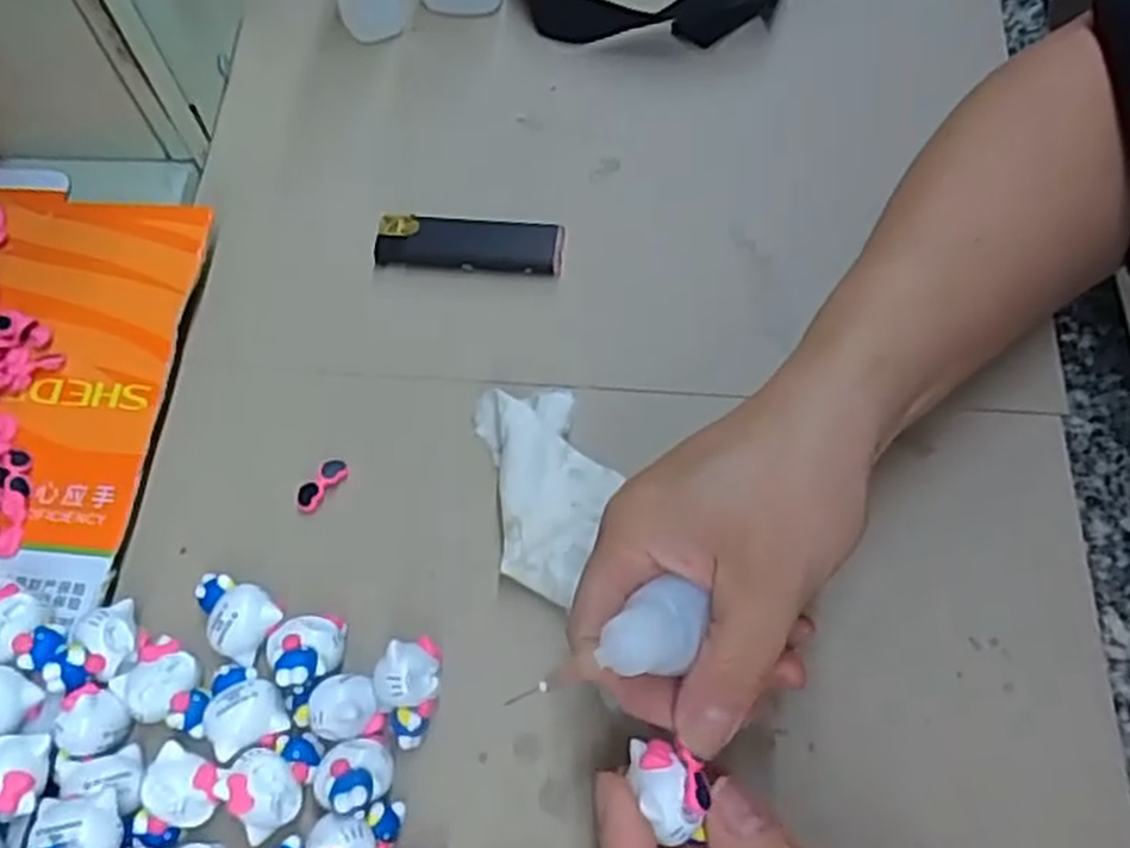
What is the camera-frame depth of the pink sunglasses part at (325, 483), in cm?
35.1
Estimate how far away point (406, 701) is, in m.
0.30
